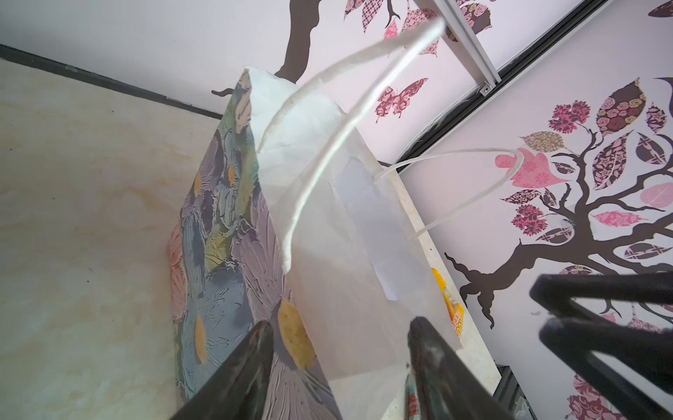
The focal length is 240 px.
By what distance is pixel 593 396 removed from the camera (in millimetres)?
603

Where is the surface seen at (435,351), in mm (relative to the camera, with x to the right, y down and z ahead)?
(29, 44, 75)

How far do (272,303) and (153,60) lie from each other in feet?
1.626

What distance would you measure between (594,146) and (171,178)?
967mm

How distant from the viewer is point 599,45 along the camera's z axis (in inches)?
24.64

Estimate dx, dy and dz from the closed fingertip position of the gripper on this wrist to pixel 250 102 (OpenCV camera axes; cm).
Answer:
(-6.2, -11.5, 6.9)

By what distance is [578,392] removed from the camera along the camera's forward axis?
621 mm

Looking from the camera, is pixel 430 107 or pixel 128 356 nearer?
pixel 128 356

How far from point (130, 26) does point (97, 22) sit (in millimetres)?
38

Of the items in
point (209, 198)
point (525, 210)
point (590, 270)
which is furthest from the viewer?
point (525, 210)

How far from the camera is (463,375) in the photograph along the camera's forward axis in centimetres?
6.6

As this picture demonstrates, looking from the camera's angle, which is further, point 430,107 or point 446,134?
point 446,134

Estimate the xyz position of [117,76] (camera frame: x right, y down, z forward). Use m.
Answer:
(-0.384, -0.201, 0.407)

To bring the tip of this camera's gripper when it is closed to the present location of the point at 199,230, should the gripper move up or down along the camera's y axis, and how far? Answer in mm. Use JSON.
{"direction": "up", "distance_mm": 27}

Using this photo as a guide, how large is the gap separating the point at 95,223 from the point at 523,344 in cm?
100.5

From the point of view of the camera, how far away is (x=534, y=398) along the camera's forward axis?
68.3cm

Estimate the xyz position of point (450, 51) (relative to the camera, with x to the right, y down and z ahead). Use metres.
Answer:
(0.299, -0.389, 0.654)

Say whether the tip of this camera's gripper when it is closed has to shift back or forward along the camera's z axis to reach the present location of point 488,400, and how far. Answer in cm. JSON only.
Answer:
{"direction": "back", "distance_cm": 3.5}

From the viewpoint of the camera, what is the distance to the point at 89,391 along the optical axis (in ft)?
0.724

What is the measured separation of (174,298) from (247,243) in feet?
0.698

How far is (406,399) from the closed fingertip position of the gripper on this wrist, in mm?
464

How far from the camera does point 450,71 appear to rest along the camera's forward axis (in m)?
0.712

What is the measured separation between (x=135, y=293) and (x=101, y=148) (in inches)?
7.85

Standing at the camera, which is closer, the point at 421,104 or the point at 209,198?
the point at 209,198

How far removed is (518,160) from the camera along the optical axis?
0.719 meters

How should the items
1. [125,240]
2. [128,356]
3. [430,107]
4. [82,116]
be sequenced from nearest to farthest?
[128,356]
[125,240]
[82,116]
[430,107]

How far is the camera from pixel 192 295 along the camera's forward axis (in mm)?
229
